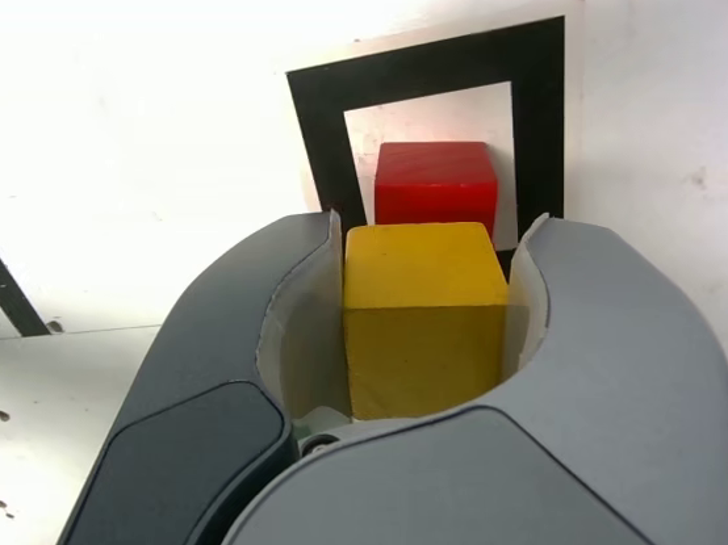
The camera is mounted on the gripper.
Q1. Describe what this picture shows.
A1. A grey robot gripper is around a yellow block, with a red block just beyond it inside a black square outline on a scuffed white surface.

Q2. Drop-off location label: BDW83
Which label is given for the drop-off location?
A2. The drop-off location label is BDW83.

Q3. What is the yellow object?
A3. It is a plain yellow block shaped like a cube.

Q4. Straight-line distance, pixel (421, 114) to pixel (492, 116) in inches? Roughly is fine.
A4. 1

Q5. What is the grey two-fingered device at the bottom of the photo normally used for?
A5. Gripping and picking up objects

